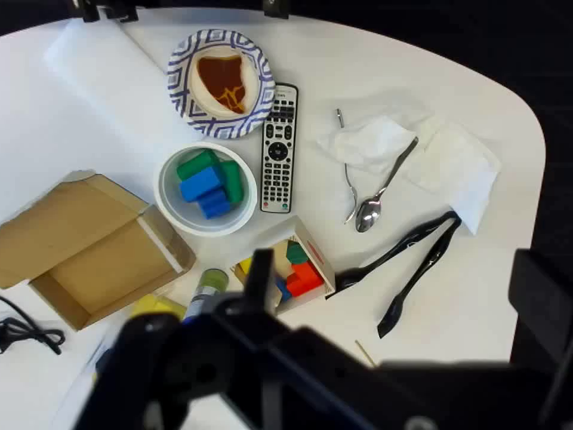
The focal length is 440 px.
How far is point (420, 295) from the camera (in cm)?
83.1
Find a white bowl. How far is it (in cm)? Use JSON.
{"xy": [182, 212], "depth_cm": 71.1}
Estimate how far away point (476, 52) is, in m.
1.364
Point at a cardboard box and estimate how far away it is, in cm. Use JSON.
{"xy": [89, 242], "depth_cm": 72.7}
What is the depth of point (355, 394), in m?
0.078
